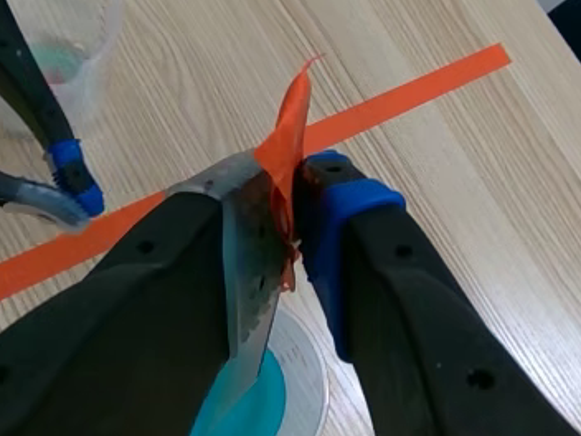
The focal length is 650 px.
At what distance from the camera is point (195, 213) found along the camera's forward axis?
103mm

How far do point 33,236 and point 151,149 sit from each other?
0.085 m

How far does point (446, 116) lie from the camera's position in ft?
1.554

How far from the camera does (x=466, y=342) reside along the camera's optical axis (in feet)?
0.236

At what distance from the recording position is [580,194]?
480mm

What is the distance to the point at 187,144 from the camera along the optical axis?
42.3 cm

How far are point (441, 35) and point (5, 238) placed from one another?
0.338 m

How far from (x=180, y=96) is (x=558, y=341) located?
308mm

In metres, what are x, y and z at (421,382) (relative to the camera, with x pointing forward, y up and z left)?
(0.068, -0.017, -0.014)

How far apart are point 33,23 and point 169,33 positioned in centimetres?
8.5

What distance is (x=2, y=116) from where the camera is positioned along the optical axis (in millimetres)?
402

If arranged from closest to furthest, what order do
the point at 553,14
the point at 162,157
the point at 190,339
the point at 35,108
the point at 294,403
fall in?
the point at 190,339, the point at 35,108, the point at 294,403, the point at 162,157, the point at 553,14

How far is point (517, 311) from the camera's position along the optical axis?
44.1 centimetres

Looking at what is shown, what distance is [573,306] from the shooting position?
0.451 m

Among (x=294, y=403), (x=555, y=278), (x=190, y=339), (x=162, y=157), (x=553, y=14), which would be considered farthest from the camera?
(x=553, y=14)

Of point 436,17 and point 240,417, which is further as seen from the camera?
point 436,17

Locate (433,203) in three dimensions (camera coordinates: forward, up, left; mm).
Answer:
(450, 10, -101)

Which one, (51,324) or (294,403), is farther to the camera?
(294,403)

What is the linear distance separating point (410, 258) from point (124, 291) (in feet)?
0.126

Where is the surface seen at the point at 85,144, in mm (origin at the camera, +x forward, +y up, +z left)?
(409, 46, 126)

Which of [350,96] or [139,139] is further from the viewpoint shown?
[350,96]

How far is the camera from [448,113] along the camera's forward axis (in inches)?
18.68

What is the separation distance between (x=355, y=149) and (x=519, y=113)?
5.65 inches
